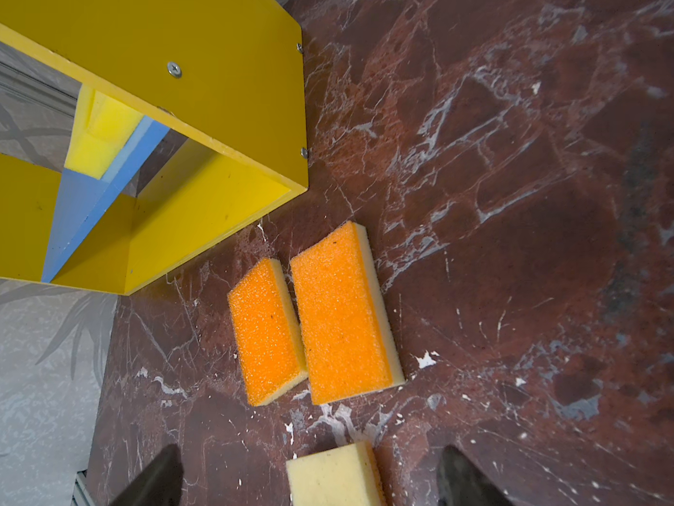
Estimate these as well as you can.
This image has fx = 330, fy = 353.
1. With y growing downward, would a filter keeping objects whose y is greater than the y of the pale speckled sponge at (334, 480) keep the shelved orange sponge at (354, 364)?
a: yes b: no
b
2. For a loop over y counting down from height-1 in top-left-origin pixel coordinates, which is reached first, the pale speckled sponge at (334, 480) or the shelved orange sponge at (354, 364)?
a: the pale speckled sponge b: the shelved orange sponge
a
